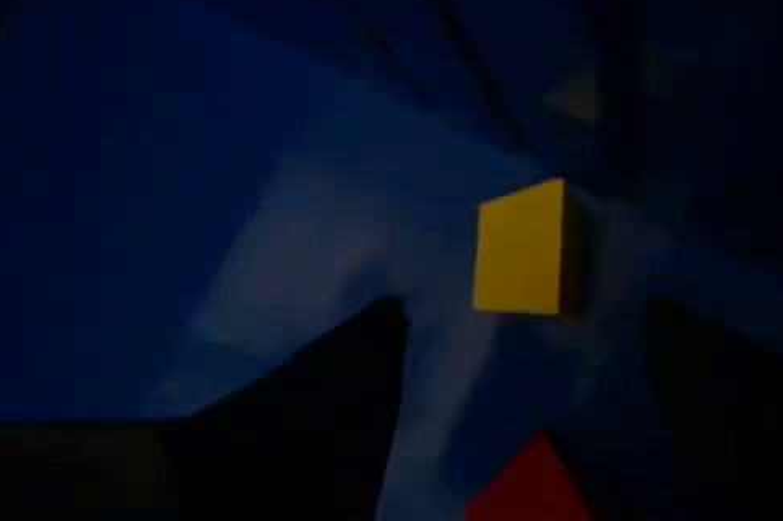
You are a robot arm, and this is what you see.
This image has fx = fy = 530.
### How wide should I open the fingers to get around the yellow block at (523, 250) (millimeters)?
Around 23 millimeters

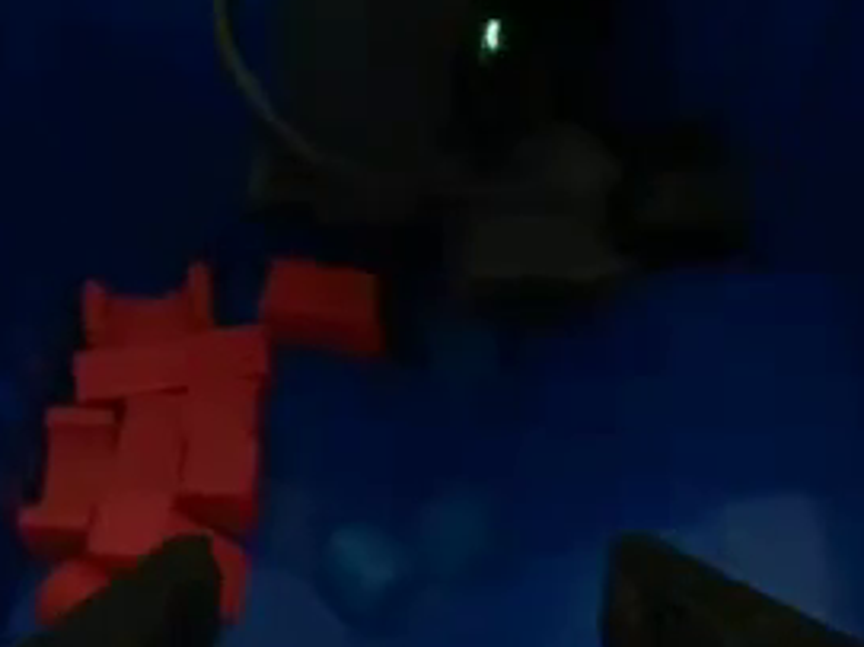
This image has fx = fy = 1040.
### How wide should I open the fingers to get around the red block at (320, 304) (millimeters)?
Around 36 millimeters

